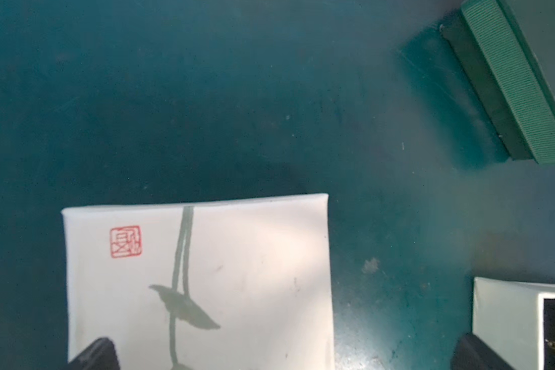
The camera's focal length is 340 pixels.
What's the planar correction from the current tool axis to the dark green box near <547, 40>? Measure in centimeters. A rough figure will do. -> Right by 12 cm / up by 6 cm
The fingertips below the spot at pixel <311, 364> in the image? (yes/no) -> No
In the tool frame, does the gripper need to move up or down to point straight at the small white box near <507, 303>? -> Down
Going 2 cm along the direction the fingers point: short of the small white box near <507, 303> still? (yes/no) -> Yes
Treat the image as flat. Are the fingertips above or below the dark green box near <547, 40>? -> Below
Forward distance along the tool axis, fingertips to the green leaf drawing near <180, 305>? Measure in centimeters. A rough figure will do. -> About 1 cm
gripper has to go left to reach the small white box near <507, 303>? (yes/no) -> No
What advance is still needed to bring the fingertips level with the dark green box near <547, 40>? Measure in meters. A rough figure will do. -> About 0.09 m
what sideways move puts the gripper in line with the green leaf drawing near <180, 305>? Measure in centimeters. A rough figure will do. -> Left by 3 cm
